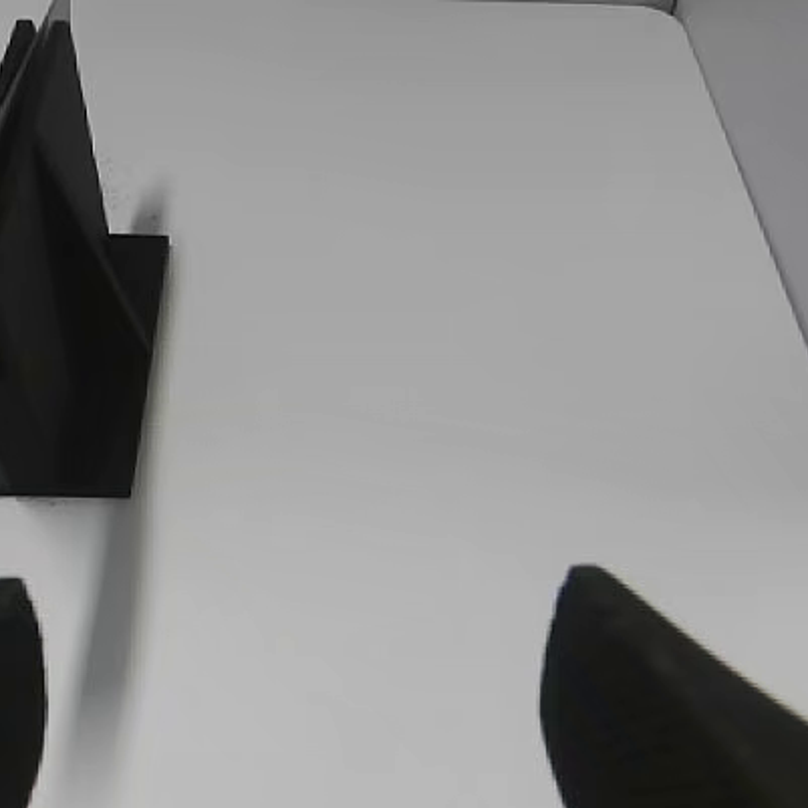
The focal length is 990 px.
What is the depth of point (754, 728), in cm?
8.1
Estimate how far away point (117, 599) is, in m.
0.387
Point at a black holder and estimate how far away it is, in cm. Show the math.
Location: (53, 341)
Edges: (39, 495), (82, 100)
Size in pixels = √((82 - 39)² + (495 - 100)²) = 397 px
True size ≈ 17.3 cm
Depth = focal length · true size / size in pixels = 990 · 17.3 / 397 = 43.1 cm
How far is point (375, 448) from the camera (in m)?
0.433
